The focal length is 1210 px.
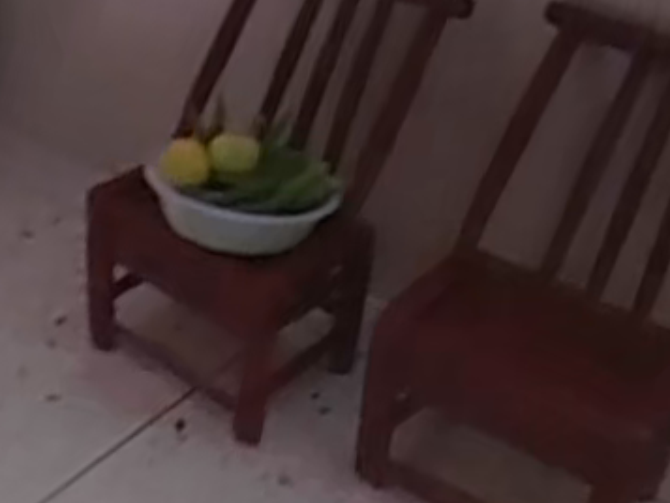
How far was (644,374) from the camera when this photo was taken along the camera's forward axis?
1725 millimetres

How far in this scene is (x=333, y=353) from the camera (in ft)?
6.538

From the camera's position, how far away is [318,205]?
1803 millimetres

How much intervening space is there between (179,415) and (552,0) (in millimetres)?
805

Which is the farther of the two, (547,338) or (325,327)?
(325,327)

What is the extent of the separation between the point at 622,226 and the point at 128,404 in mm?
804

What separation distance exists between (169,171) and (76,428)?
451 mm

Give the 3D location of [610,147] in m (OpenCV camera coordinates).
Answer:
(0.372, -0.139, 1.728)

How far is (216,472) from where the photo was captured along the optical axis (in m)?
1.768

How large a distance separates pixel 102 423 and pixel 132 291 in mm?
222

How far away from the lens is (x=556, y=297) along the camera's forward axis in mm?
1746

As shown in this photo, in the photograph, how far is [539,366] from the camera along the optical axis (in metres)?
1.731

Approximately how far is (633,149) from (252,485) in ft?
2.329

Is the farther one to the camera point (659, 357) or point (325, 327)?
point (325, 327)

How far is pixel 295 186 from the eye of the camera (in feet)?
5.809

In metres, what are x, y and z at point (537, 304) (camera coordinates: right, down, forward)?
(0.282, 0.077, 1.743)

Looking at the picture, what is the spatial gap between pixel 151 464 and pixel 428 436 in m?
0.412

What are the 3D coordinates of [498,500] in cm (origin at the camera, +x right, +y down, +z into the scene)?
(23.2, 35.5, 173.8)

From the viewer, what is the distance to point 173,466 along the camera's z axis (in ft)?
5.809

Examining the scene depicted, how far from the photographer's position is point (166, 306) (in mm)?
1899
